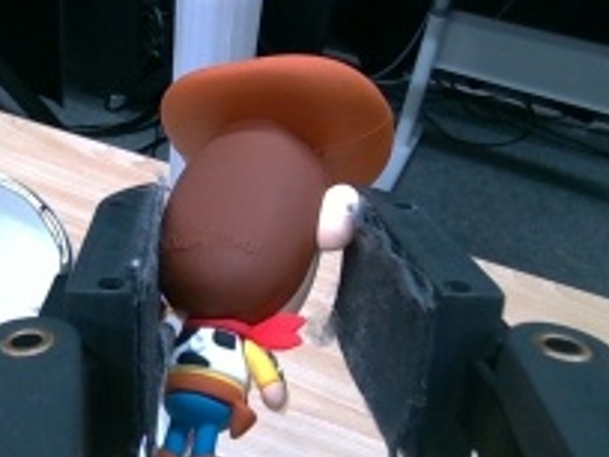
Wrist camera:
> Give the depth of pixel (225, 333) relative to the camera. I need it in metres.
0.09
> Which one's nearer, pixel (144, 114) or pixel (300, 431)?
pixel (300, 431)
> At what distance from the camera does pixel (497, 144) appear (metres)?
1.87
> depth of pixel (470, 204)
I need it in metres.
1.64
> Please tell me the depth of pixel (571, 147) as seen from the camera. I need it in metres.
1.91
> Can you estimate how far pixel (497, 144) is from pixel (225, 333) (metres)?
1.87
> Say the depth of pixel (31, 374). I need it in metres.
0.06
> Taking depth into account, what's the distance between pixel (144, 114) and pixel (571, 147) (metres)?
1.17
